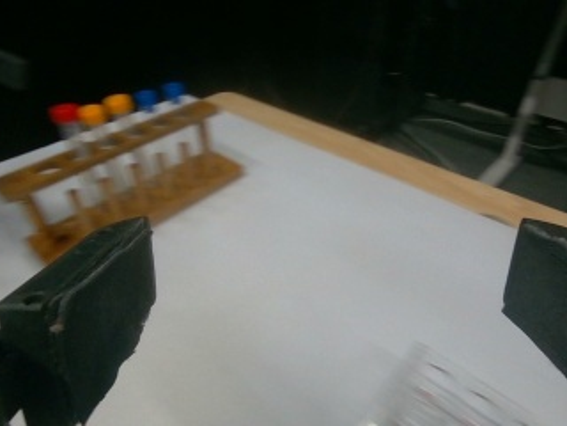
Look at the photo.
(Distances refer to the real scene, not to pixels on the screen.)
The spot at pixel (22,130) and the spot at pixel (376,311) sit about 96.5 cm from each other.
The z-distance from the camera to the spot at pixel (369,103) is 167.6 cm.
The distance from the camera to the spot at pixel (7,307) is 5.5 cm.
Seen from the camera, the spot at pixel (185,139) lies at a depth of 57.8 cm.
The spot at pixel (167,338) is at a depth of 31.2 cm.
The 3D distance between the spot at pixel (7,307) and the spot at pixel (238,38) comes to 164.5 cm.
